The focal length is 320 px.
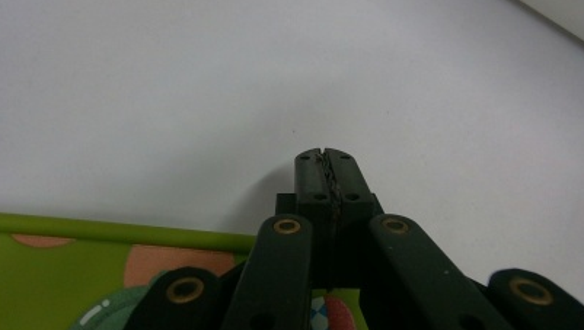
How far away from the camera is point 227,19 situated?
147 millimetres

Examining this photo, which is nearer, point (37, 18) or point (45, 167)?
point (45, 167)

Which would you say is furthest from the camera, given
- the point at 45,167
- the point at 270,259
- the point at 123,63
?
the point at 123,63

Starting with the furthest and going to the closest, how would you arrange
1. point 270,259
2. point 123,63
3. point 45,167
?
1. point 123,63
2. point 45,167
3. point 270,259

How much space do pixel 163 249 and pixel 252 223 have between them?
1.15 inches

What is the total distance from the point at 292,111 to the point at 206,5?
0.233ft

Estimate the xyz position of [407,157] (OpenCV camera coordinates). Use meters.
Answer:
(0.045, -0.003, 0.124)

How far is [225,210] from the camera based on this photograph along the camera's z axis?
0.108 m

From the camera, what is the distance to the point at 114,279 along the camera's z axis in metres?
0.086

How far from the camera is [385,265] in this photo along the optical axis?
2.38 inches

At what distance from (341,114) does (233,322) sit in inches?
3.92

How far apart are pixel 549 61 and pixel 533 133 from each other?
0.159 feet

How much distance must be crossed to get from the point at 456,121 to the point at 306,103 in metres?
0.065

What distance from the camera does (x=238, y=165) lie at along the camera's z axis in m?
0.116

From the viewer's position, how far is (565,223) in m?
0.119

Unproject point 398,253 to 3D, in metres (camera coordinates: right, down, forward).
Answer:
(0.020, 0.017, 0.060)

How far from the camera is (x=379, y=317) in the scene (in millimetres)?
65

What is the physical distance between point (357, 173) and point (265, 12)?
105 millimetres

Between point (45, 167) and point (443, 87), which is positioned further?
point (443, 87)

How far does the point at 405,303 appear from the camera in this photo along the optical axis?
52 millimetres

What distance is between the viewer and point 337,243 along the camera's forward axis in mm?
75

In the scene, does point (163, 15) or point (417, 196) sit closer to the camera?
point (417, 196)

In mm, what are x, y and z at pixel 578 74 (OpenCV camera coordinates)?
(141, -44, 154)
